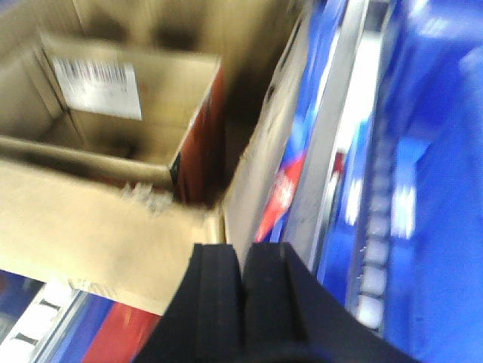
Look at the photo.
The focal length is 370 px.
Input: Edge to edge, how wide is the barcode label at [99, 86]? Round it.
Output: 10 centimetres.
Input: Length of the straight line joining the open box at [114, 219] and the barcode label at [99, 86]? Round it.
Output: 25 centimetres.
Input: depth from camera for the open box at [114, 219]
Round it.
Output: 24 centimetres.
